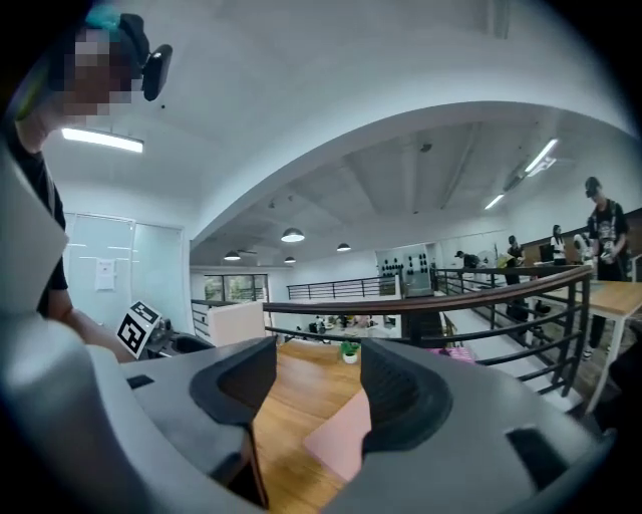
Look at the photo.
What is the distance between the camera and the surface at x=355, y=261? -> 692cm.
I want to know how far the surface at x=231, y=280 is from the surface at x=355, y=261. -> 580cm.
Using depth, how far is the surface at x=437, y=153 from the surface at x=425, y=181? -> 119cm.
Which of these is closer to the viewer: the surface at x=263, y=183 or the surface at x=437, y=153? -> The surface at x=263, y=183.
What's the camera depth reading for the surface at x=231, y=280? -> 632cm.
How much further from the lens than the surface at x=184, y=298 is the surface at x=422, y=178? -> 123cm.
camera to the surface at x=425, y=181 distance pls -> 348cm.
Estimate the distance that separates the surface at x=422, y=178 and the surface at x=263, y=183. -> 425cm.
